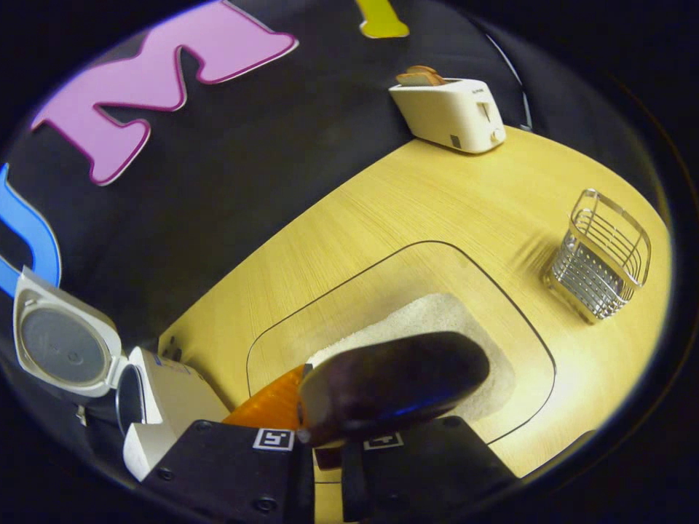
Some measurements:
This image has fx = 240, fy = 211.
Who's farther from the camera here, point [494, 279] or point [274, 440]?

Point [494, 279]

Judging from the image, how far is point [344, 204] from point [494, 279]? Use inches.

12.3 inches

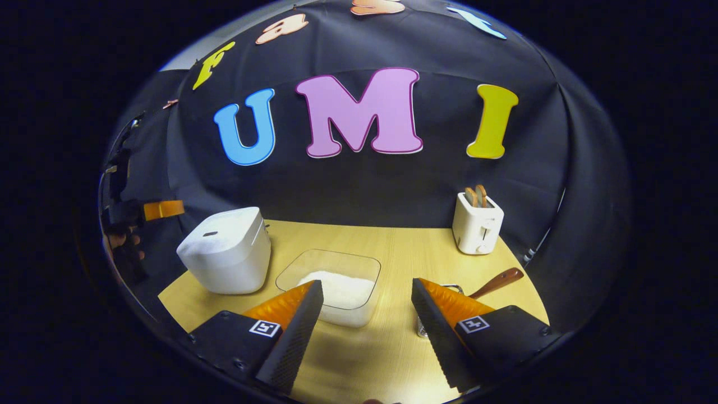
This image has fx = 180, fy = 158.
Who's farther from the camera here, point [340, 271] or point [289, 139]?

Point [289, 139]

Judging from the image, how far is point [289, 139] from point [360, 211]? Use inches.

15.4 inches

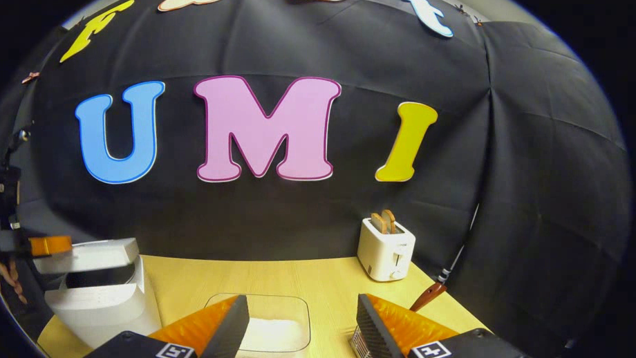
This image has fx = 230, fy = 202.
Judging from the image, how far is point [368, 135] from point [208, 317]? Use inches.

24.1 inches

